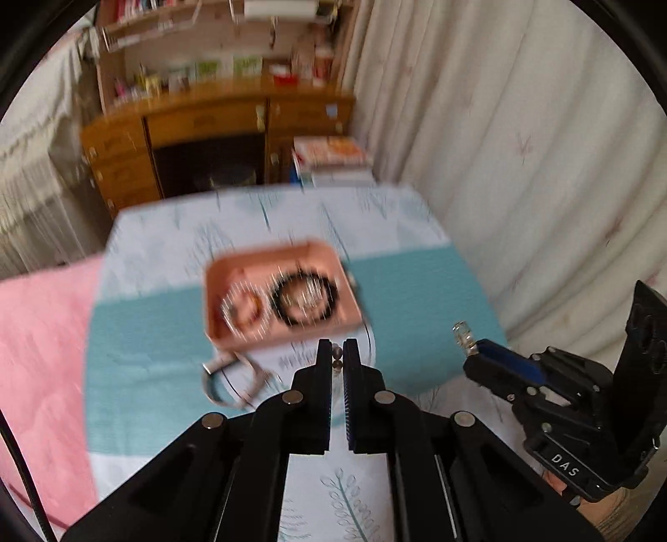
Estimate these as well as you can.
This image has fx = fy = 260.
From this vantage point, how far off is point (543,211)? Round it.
13in.
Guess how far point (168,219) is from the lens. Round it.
16in.
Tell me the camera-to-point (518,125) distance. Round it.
12in.
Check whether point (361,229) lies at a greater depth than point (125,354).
Yes.
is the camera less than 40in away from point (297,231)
Yes.
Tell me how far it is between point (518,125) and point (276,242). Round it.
20in.
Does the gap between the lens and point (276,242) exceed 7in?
Yes.
